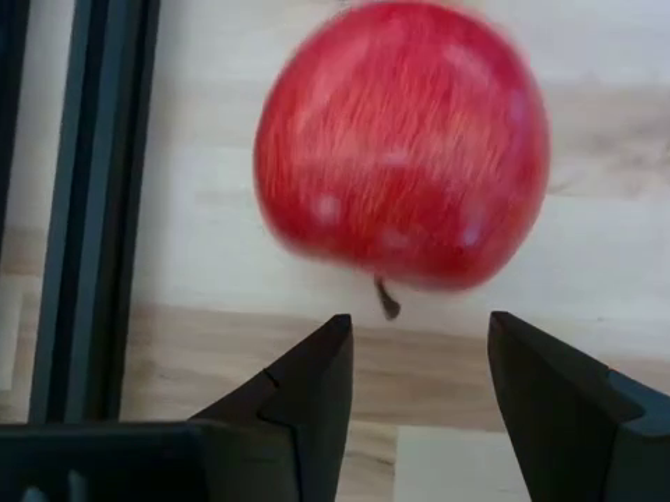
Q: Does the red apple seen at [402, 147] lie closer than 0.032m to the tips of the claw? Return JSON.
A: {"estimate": false}
